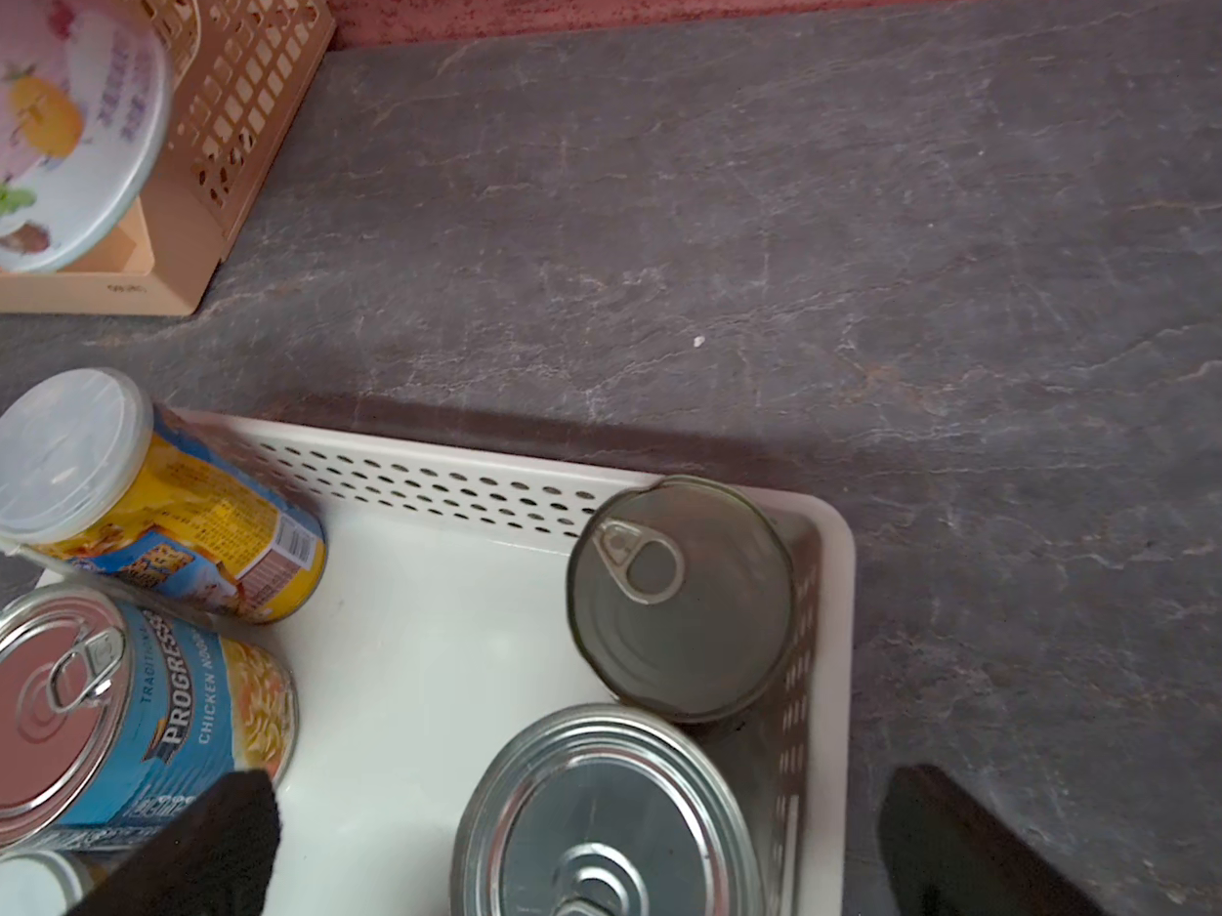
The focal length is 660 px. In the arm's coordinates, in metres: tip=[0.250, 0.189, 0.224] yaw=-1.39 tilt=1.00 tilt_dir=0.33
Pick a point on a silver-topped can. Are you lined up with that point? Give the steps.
Silver-topped can: at (610, 903)
Spot straight below the gripper: (654, 824)
Gap right in the picture ≈ -0.013 m
Gap up in the picture ≈ -0.018 m
Picture right, in the arm's axes = (cos(yaw), sin(yaw)) = (cos(-1.39), sin(-1.39)) = (0.180, -0.984)
Picture up, in the arm's axes = (-sin(yaw), cos(yaw)) = (0.984, 0.180)
Move = gap right × picture right + gap up × picture up = -0.013 × (0.180, -0.984) + (-0.018) × (0.984, 0.180) = (-0.020, 0.010) m
New position = tip + move = (0.250, 0.189) + (-0.020, 0.010) = (0.230, 0.199) m
Length of the move = √((-0.020)² + 0.010²) = 0.022 m
Lined up (within 0.02 m)? 0.022 ≥ 0.02, so no
